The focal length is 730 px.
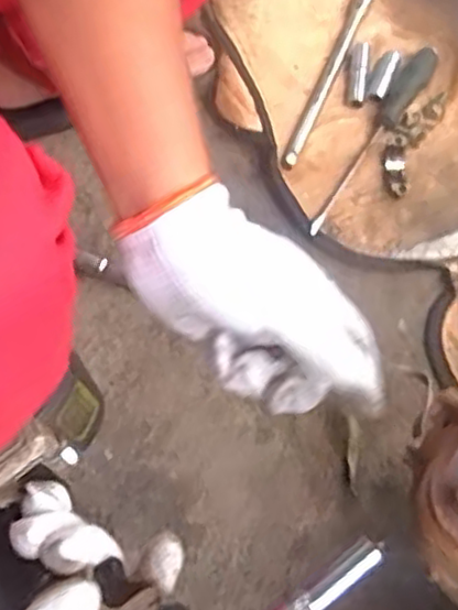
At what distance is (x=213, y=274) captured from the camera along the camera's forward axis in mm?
371

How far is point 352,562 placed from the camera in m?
0.36

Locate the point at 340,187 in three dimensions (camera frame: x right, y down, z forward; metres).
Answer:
(0.116, -0.123, 0.745)

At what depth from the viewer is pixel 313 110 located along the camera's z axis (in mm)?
763

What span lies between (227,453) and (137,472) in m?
0.08

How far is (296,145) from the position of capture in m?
0.75

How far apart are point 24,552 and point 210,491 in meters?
0.28

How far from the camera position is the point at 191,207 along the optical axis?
37.5 cm

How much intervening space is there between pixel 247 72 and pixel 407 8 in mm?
234

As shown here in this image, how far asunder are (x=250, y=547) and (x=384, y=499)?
12.4 centimetres

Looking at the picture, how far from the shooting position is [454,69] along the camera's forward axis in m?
0.79

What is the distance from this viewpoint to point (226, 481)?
66.2 cm

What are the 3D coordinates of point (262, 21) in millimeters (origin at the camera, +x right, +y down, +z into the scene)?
(38, -318, 782)

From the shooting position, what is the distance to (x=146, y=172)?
0.37 meters

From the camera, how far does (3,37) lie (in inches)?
24.33

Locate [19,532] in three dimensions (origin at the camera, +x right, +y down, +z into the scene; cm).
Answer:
(-10.5, 11.2, 39.3)
